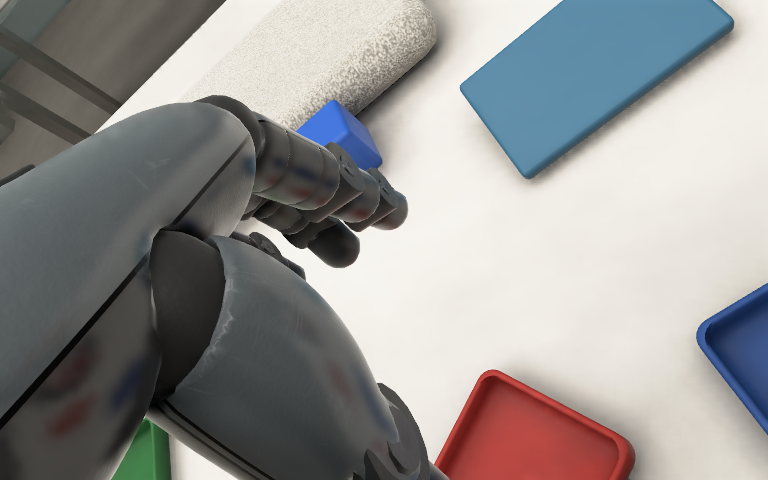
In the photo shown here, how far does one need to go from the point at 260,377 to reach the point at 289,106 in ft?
1.53

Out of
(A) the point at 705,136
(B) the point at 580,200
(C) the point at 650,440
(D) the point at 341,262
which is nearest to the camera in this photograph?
(D) the point at 341,262

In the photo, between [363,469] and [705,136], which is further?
[705,136]

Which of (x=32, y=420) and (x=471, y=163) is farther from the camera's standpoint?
(x=471, y=163)

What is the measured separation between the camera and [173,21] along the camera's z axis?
332.3cm

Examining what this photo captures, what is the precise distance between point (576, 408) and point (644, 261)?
89 mm

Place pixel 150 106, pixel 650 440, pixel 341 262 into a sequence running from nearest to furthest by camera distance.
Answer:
1. pixel 341 262
2. pixel 650 440
3. pixel 150 106

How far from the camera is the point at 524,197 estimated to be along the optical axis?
1.320 ft

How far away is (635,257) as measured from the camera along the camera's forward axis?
1.118 ft

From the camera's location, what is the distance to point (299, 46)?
560 millimetres

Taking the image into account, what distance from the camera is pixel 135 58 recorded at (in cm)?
342.8

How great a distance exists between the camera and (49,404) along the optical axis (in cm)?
6.0

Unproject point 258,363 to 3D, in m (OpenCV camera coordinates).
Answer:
(-0.018, 0.017, 0.086)

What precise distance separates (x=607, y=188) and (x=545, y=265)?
0.06 meters

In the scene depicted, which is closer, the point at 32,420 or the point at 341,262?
the point at 32,420

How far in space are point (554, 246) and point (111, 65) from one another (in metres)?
3.81

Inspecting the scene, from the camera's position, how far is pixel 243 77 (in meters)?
0.60

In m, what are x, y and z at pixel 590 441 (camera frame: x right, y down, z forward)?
(0.105, 0.102, 0.310)

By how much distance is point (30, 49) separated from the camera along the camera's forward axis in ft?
9.49

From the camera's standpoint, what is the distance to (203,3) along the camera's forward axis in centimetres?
317.8

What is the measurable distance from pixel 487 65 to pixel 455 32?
105 mm

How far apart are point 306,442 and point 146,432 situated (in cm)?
48.9

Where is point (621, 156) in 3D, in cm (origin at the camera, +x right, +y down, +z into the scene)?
(14.5, -5.1, 37.3)
